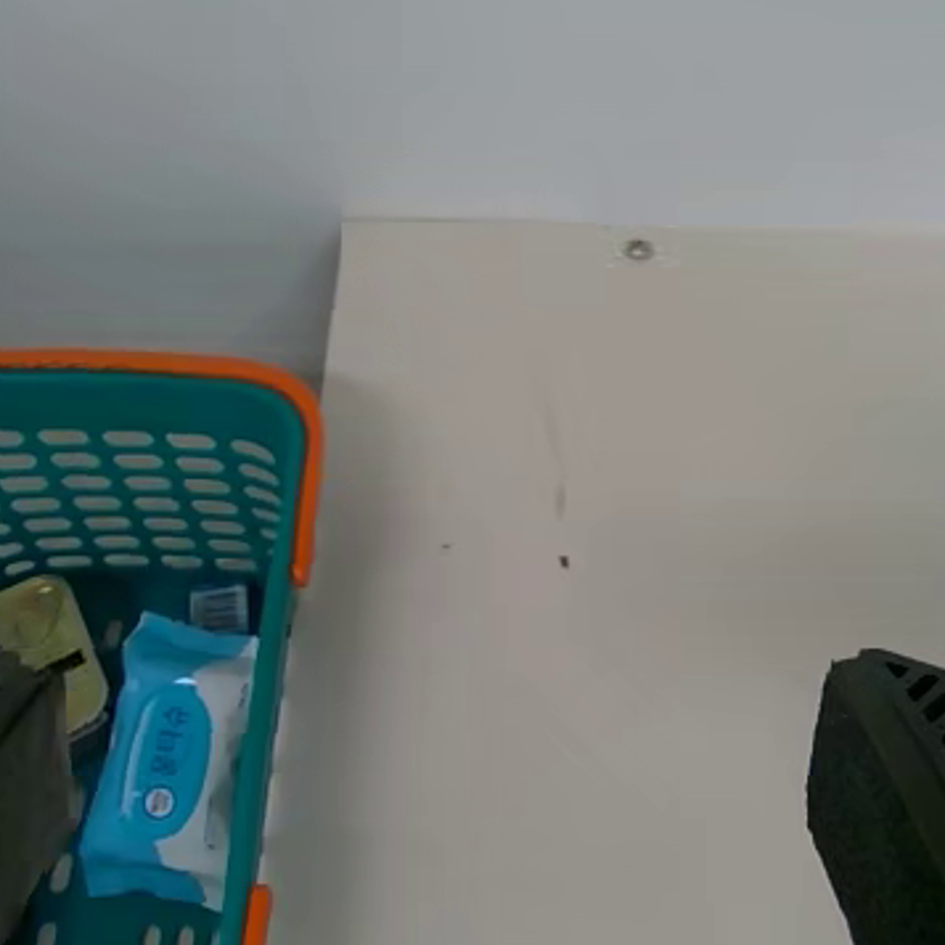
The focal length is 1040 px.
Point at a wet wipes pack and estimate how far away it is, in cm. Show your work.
Location: (154, 832)
Edge pixels: (148, 889), (185, 625)
Size in pixels = sqrt((185 - 148)^2 + (889 - 625)^2) = 267 px
Real size: about 14.1 cm
Distance = focal length * real size / size in pixels = 1040 * 14.1 / 267 = 54.9 cm
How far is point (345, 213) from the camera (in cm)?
59.0
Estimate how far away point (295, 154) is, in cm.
55.7
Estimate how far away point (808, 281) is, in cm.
58.2
